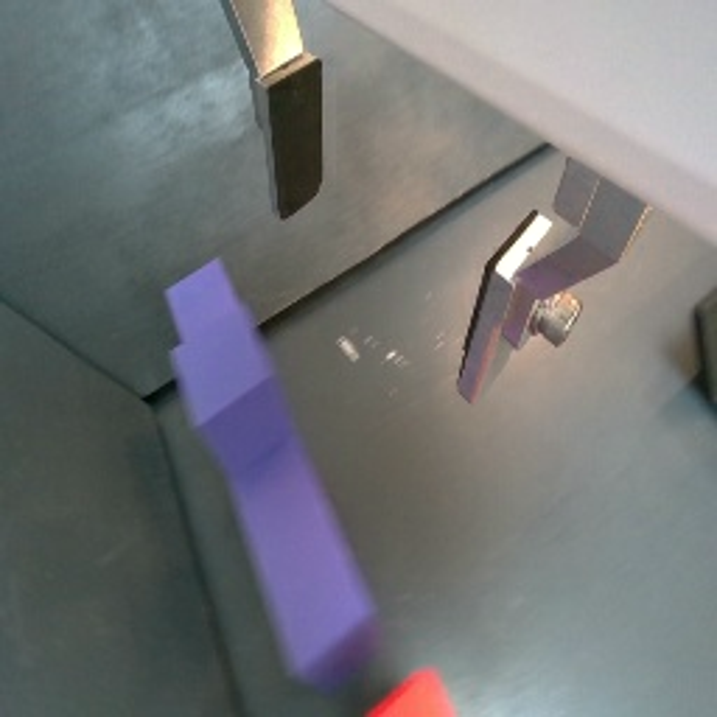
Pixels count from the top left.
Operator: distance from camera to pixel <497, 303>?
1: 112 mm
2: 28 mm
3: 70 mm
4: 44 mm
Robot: 1
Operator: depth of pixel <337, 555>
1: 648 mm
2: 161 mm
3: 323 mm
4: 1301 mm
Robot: 2
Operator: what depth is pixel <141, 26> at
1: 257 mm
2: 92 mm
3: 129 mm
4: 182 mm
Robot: 1
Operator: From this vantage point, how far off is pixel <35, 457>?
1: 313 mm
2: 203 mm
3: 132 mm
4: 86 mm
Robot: 2
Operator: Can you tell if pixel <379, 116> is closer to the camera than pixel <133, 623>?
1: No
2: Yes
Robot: 1
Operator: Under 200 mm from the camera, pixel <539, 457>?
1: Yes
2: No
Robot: 2
